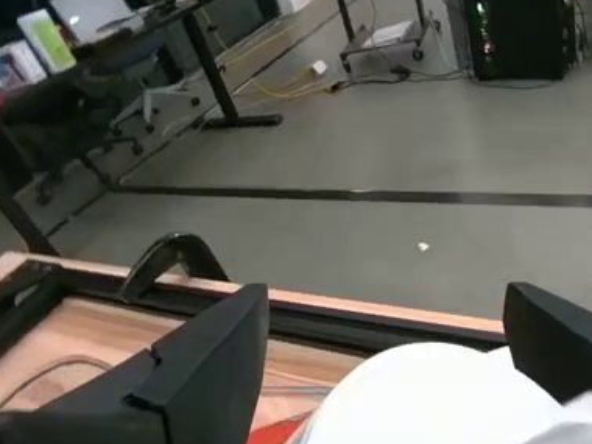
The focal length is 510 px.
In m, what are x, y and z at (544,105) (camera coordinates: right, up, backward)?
(1.084, 0.510, -2.087)

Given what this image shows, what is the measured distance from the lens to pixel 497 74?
2.39m

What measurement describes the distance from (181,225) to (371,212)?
2.841 ft

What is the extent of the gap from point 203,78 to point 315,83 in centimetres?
86.9

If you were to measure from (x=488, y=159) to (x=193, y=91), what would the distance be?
2.23 metres

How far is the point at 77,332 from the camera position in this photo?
42.8 cm

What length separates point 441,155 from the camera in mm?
2036

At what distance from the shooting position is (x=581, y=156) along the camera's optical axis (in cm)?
171.6

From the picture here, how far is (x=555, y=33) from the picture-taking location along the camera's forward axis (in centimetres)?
211.2

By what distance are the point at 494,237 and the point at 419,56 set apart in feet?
5.59

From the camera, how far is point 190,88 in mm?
3533

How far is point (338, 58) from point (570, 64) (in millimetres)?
1482

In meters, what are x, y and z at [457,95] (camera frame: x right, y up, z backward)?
(0.805, 0.628, -2.430)

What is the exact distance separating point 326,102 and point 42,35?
1532 mm

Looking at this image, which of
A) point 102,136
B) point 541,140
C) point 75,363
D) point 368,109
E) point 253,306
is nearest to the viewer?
point 253,306

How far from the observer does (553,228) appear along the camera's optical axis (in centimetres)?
148.7

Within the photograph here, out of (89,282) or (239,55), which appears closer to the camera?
(89,282)

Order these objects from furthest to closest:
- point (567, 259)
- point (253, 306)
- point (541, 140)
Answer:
point (541, 140) > point (567, 259) > point (253, 306)

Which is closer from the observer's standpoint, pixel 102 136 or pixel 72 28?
pixel 72 28

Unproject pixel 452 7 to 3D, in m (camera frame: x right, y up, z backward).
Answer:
(0.792, 1.086, -2.455)

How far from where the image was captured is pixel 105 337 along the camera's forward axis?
412 millimetres

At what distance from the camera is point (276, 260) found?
1.81 m

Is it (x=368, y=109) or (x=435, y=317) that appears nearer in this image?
(x=435, y=317)
